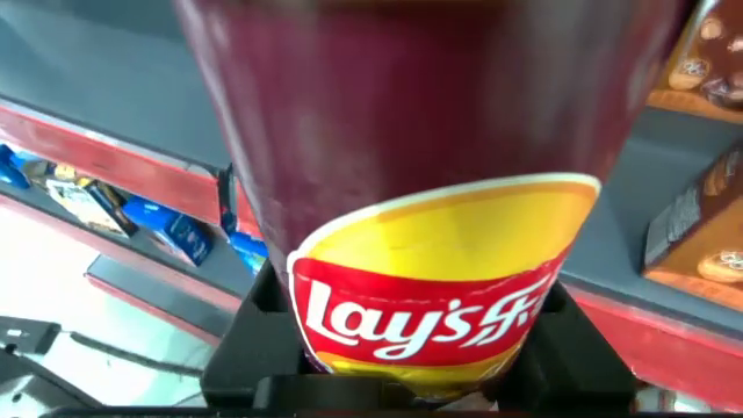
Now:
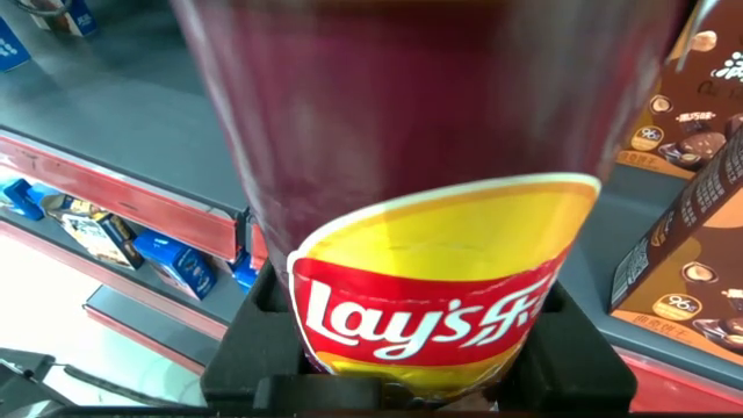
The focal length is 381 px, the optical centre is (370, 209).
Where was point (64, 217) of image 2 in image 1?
[48, 184]
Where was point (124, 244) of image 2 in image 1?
[115, 211]
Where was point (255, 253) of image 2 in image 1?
[241, 215]
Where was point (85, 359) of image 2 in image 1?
[91, 326]
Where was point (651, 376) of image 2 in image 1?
[689, 345]
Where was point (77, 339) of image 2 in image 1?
[81, 307]
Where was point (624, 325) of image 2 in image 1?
[658, 289]
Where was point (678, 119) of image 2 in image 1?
[730, 47]
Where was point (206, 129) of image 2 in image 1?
[183, 79]
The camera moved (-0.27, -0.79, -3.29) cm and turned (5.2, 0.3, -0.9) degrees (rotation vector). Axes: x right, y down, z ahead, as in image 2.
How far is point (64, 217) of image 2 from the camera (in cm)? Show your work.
Match in image 1: (48, 184)
Lens distortion: small
With the camera's turn undone = (48, 184) rotated by (-5.2, -0.3, 0.9) degrees = (46, 214)
Parallax in x = 46 − 64 = -18 px
Pixels from centre = 46 − 370 = -324 px
Depth = (focal length × move right − pixels from centre × move ahead) ÷ parallax = (381 × (-0.27) − (-324) × (-3.29)) ÷ (-18) = (-102.87 − 1065.96) ÷ (-18) = -1168.83 ÷ (-18) = 64.9 cm
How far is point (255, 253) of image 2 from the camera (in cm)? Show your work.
Match in image 1: (241, 215)
Lens distortion: small
With the camera's turn undone = (241, 215) rotated by (-5.2, -0.3, 0.9) degrees = (238, 248)
Parallax in x = 238 − 255 = -17 px
Pixels from centre = 238 − 370 = -132 px
Depth = (focal length × move right − pixels from centre × move ahead) ÷ parallax = (381 × (-0.27) − (-132) × (-3.29)) ÷ (-17) = (-102.87 − 434.28) ÷ (-17) = -537.15 ÷ (-17) = 31.6 cm
